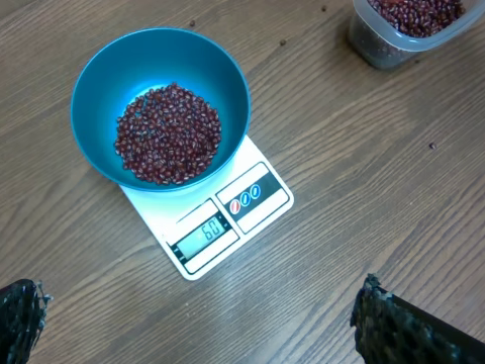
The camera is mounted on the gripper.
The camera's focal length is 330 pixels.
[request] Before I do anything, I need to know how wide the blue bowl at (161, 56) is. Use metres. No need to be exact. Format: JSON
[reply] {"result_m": 0.17}
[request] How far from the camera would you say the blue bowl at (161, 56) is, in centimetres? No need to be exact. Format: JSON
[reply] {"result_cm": 35}
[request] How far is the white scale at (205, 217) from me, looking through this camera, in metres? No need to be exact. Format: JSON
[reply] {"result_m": 0.36}
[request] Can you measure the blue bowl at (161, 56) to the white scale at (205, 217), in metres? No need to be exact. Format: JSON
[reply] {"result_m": 0.18}
